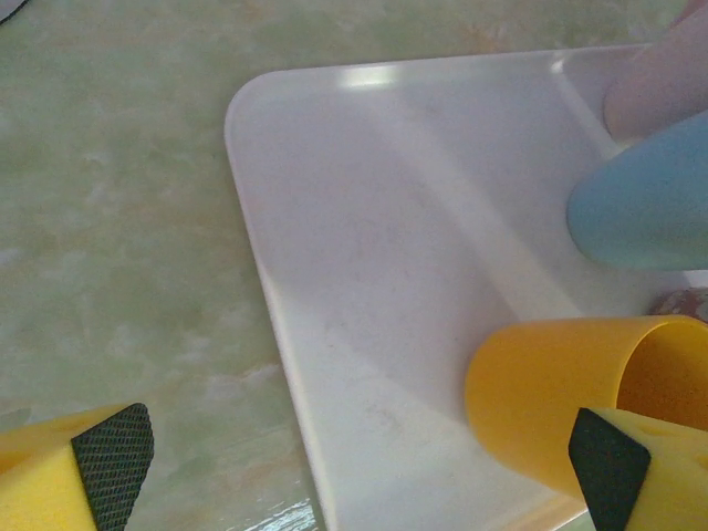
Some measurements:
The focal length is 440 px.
- To put the white tray @ (x=365, y=221) where the pale pink cup @ (x=664, y=77) is, should it go right or left in the photo?
- right
- With the blue cup @ (x=647, y=199) as the fixed target, is the pale pink cup @ (x=664, y=77) moved down or up in the image?
- down
- How should the gripper move laterally to line up with the blue cup @ (x=647, y=199): to the right or to the left?
- right
- Going by the picture alone, is the pale pink cup @ (x=664, y=77) up or down from the white tray @ (x=365, y=221)? One word.
- up
